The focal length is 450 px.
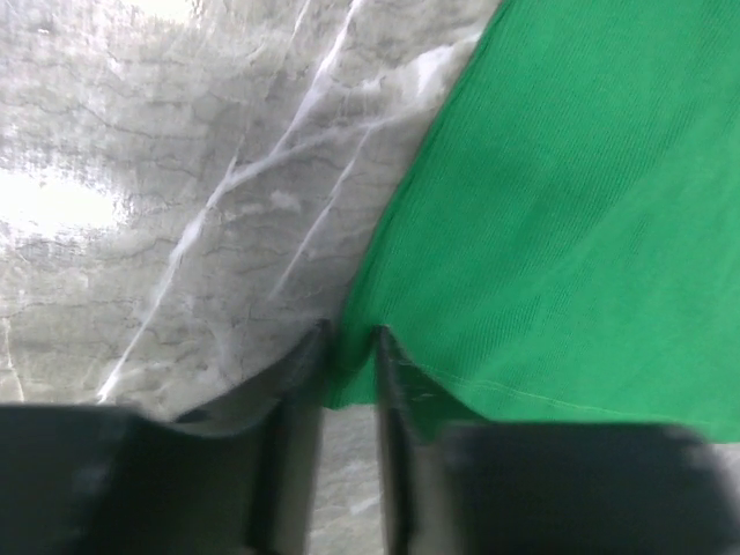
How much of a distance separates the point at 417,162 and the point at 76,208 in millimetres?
95

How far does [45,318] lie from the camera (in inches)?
4.75

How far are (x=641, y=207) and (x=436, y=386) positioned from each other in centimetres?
12.9

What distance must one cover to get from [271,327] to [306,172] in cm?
5.0

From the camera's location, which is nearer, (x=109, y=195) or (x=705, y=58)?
(x=109, y=195)

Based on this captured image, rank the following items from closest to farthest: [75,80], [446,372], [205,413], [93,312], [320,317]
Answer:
[205,413] < [75,80] < [93,312] < [320,317] < [446,372]

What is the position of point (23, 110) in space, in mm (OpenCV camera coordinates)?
(-79, -39, 102)

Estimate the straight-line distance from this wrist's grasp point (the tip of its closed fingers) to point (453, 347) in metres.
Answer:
0.043

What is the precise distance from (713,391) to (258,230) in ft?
0.814

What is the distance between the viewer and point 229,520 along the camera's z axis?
6.7cm

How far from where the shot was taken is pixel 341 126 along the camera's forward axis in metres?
0.128

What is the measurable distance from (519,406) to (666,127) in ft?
0.400

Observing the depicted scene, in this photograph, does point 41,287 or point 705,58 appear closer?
point 41,287

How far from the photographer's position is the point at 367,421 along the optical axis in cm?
17.6

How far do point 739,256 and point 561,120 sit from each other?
4.78 inches

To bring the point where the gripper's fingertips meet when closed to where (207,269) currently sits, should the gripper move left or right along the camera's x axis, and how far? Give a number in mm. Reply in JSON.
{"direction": "left", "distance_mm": 41}

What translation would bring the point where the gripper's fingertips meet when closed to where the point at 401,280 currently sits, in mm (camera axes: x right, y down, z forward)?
(17, -18, 3)

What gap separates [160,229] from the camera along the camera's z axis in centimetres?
12.2

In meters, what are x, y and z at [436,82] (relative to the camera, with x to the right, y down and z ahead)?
(0.020, -0.058, 0.133)

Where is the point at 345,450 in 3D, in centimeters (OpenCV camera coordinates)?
(-0.9, 6.7, 17.7)

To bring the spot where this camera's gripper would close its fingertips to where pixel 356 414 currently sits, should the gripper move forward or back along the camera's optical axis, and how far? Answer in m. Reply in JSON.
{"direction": "forward", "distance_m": 0.023}

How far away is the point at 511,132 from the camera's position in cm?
14.5

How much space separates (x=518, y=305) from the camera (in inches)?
6.71

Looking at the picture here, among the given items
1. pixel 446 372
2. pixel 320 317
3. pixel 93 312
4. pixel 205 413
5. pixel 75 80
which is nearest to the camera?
pixel 205 413

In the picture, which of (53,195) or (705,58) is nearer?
(53,195)

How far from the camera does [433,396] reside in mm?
89

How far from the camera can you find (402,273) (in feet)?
0.497
